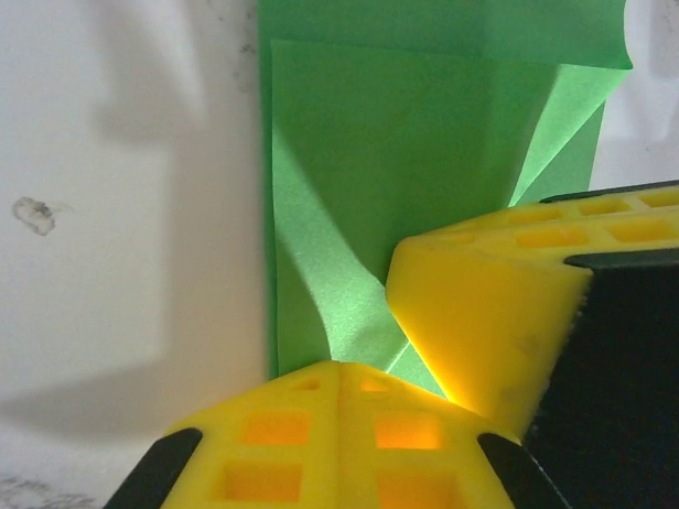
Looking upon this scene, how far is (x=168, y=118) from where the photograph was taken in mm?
62

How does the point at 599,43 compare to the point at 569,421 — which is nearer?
the point at 569,421

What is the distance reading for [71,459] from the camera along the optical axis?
6.9cm

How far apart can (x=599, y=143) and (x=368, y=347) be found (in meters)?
0.086

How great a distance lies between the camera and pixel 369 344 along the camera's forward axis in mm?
95

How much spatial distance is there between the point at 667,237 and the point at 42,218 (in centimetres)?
9.0

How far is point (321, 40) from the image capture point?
0.228 feet

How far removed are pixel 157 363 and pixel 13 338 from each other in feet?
0.067

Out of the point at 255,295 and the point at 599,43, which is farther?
the point at 599,43

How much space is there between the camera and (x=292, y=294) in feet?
0.264

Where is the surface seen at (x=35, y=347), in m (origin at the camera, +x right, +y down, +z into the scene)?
(-0.044, 0.013, 0.061)

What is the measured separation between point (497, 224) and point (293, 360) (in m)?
0.050

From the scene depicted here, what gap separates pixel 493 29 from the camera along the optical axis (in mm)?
87

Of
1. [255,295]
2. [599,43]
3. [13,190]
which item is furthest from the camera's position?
[599,43]

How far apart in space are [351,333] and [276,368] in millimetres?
17

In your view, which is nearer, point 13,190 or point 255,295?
point 13,190

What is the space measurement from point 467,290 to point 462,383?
1.6 cm

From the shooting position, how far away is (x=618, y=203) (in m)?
0.085

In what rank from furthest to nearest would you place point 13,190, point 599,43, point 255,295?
point 599,43
point 255,295
point 13,190

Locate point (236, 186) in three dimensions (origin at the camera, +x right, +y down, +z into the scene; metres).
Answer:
(-0.017, -0.011, 0.070)

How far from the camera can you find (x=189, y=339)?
7.3cm

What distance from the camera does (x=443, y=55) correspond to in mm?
82

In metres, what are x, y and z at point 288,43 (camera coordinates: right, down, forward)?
(-0.008, -0.033, 0.067)
